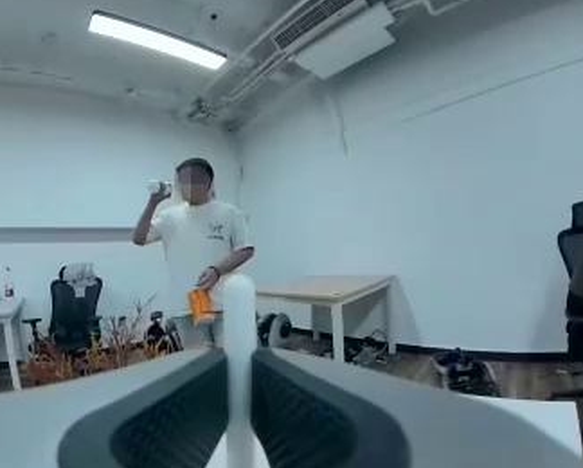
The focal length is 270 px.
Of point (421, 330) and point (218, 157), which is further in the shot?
point (218, 157)

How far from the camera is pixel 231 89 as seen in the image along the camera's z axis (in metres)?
3.316

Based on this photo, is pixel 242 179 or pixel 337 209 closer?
pixel 337 209

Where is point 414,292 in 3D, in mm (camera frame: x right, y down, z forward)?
(1148, 541, 2486)

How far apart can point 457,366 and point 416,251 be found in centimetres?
103.5

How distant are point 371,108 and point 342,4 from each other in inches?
43.11

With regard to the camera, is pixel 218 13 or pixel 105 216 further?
pixel 105 216

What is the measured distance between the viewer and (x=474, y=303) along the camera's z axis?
2.153 meters

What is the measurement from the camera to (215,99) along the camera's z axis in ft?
11.143

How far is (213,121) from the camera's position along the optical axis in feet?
12.531

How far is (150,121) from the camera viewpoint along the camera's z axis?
3.101 metres

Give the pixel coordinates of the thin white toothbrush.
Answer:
(236, 306)

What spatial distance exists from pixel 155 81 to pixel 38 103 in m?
1.452

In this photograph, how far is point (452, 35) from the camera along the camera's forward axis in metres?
2.058

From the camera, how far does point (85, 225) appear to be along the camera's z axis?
244.2cm

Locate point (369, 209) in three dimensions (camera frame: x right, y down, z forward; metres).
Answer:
(0.794, -0.239, 2.762)

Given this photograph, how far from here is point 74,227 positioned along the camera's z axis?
235.0cm

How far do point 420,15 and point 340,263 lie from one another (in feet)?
8.856
